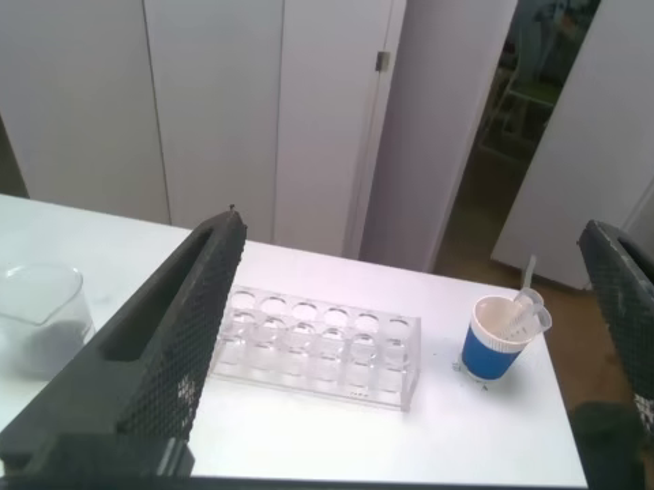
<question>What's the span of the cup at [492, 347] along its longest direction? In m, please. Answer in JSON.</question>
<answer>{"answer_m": 0.104}</answer>
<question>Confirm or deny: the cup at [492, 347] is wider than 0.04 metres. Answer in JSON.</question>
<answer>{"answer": true}</answer>
